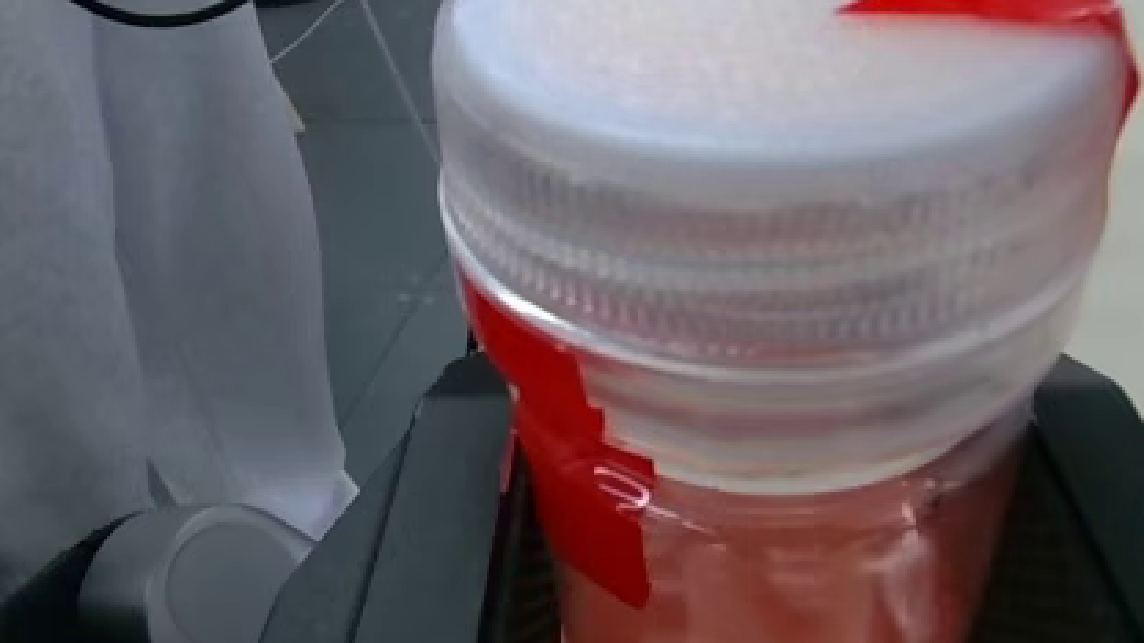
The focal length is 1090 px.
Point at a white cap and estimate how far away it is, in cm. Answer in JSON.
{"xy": [647, 218], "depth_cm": 5.3}
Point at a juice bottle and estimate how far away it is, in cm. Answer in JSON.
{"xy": [831, 383], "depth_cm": 5.6}
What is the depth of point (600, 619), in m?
0.073
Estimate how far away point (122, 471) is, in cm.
71.2
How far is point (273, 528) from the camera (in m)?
0.437
